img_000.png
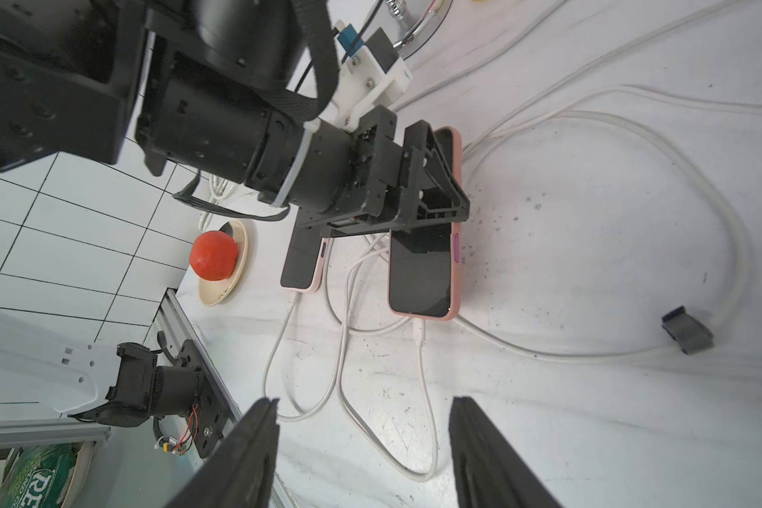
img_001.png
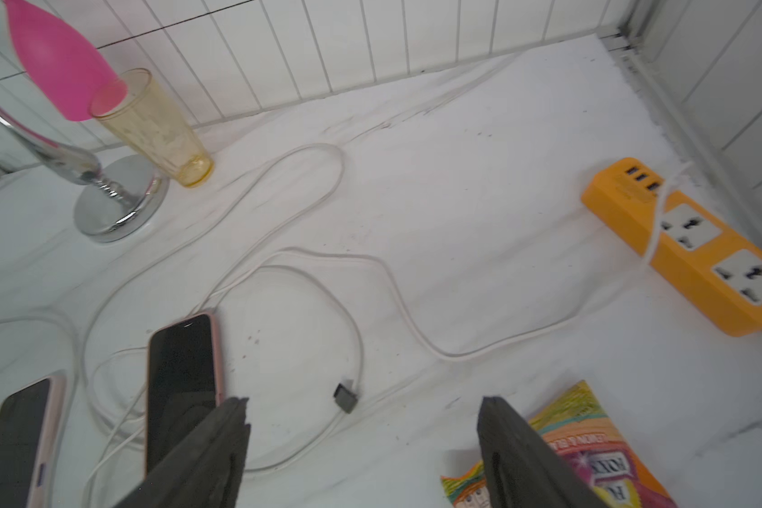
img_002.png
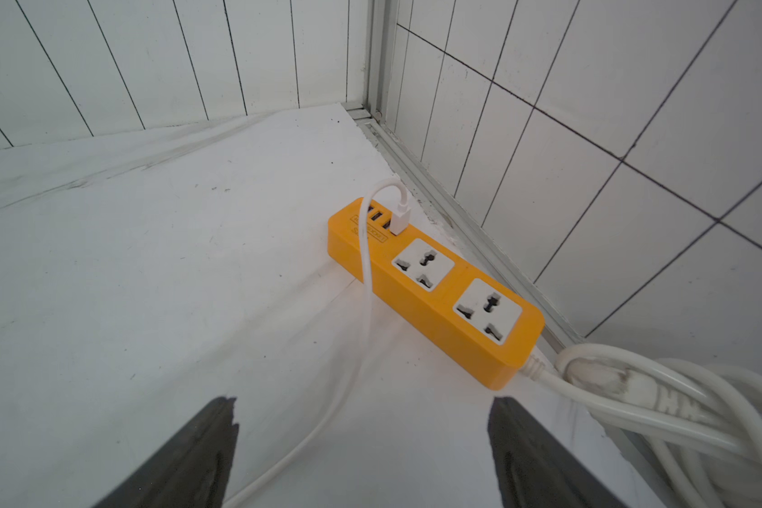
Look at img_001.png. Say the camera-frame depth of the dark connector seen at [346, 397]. 27.2 cm
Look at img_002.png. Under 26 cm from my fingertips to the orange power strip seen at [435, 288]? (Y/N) Y
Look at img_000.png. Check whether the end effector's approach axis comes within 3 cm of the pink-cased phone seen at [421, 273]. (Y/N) N
